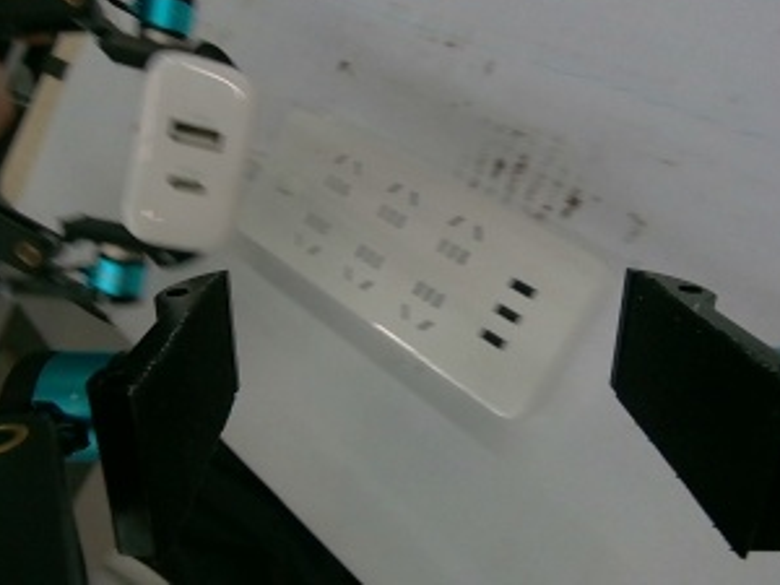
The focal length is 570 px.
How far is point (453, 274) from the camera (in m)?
0.28
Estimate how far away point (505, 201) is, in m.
0.31
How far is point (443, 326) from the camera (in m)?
0.28
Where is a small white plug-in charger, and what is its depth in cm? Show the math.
Location: (180, 198)
Edge pixels: (171, 245), (207, 62)
Apparent span = sqrt((207 - 171)^2 + (245 - 62)^2) = 187 px
Real span ≈ 4.5 cm
Depth = focal length * real span / apparent span = 570 * 4.5 / 187 = 13.7 cm
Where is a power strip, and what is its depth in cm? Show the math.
Location: (474, 287)
Edge pixels: (375, 323), (460, 186)
Apparent span = sqrt((460 - 375)^2 + (323 - 186)^2) = 161 px
Real span ≈ 8.4 cm
Depth = focal length * real span / apparent span = 570 * 8.4 / 161 = 29.7 cm
